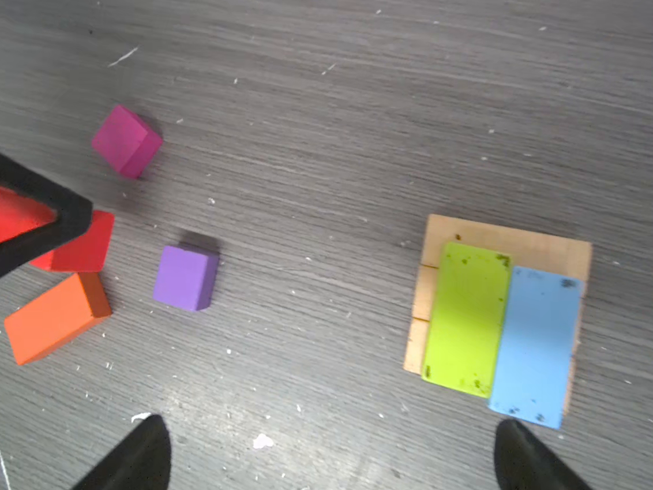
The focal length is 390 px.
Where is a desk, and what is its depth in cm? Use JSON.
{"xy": [581, 46], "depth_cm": 19.9}
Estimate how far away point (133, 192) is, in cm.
24.9
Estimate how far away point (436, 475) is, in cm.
19.6
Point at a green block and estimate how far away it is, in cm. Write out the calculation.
Position in the image: (464, 315)
Edges: (431, 313), (502, 326)
Span in pixels = sqrt((502 - 431)**2 + (326 - 313)**2) = 72 px
Actual span ~ 3.1 cm
Distance = focal length * actual span / span in pixels = 390 * 3.1 / 72 = 16.8 cm
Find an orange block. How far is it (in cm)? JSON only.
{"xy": [56, 315], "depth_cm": 23.6}
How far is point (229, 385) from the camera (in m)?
0.224
